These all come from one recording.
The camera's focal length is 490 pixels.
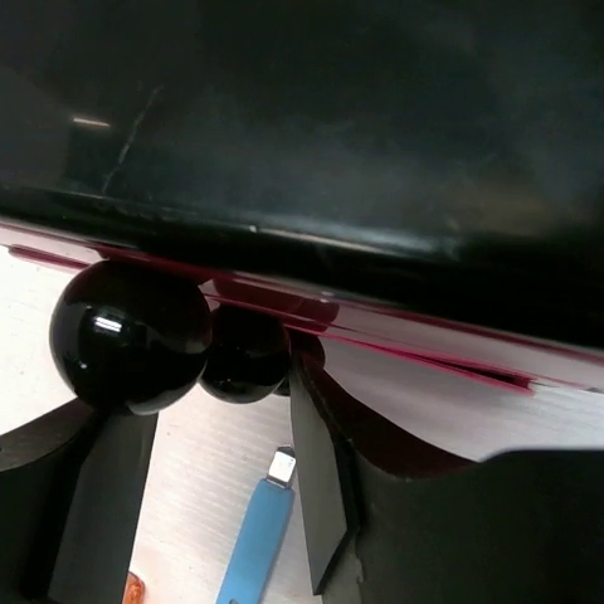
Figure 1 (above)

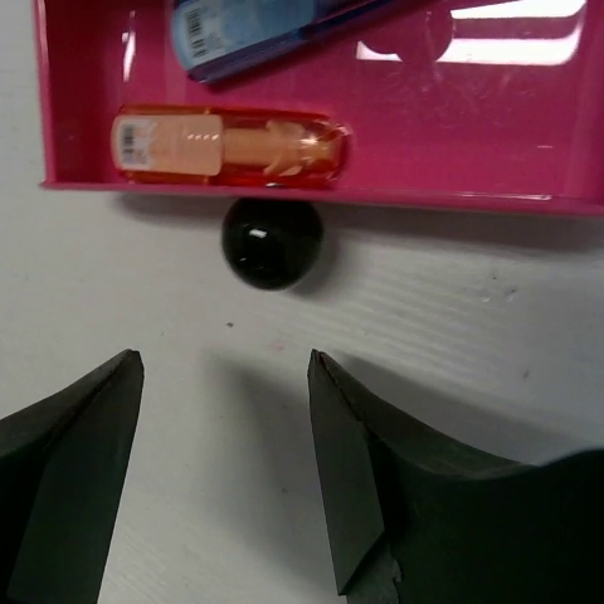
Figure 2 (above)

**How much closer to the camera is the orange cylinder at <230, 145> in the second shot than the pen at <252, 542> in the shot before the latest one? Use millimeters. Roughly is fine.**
76

